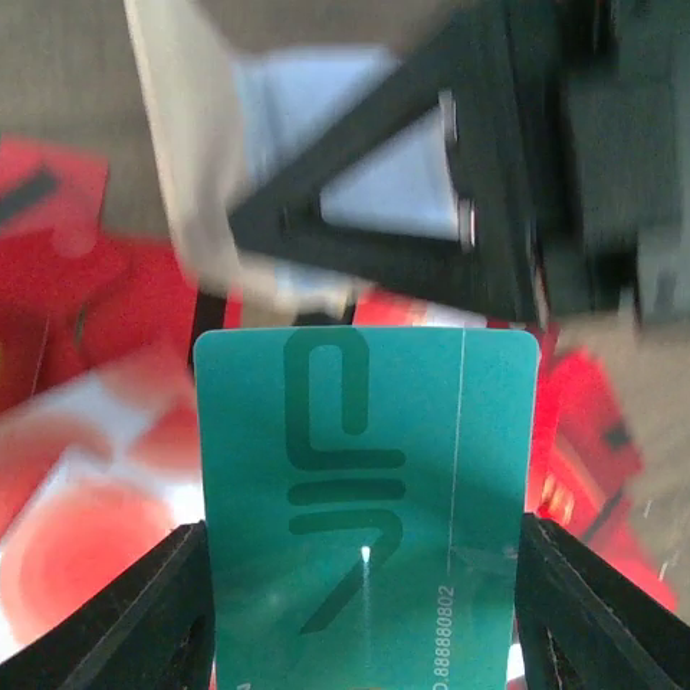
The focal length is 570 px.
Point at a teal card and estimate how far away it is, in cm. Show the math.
Position in the image: (365, 452)
Opposite edges: (206, 508), (522, 508)
Size in the image = 522 − 206 = 316 px
Physical size ≈ 5.1 cm
Depth = focal length × physical size ÷ size in the image = 570 × 5.1 ÷ 316 = 9.2 cm
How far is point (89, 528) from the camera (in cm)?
17.5
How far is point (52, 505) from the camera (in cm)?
17.3
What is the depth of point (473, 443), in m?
0.09
